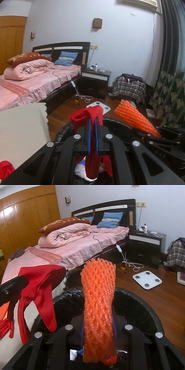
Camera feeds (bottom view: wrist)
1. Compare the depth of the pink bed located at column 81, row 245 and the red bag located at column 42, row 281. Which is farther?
The pink bed
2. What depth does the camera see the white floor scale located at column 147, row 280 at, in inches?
Approximately 41.9in
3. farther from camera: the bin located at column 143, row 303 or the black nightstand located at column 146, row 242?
The black nightstand
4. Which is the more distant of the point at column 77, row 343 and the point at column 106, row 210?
The point at column 106, row 210
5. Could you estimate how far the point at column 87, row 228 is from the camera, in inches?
Approximately 56.6in
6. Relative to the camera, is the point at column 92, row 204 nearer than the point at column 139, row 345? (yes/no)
No
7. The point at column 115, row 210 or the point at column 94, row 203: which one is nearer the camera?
The point at column 115, row 210
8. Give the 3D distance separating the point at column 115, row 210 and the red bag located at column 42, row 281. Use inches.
Approximately 75.4in
